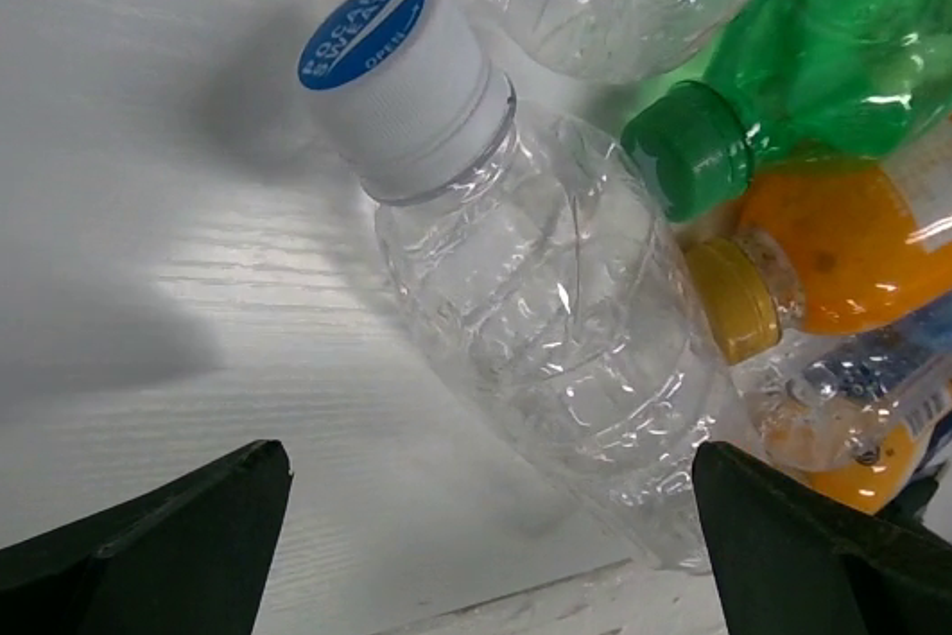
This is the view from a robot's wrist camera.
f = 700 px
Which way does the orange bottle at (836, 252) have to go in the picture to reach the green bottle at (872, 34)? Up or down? up
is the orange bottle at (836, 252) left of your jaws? No.
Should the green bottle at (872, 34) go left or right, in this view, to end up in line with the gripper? left
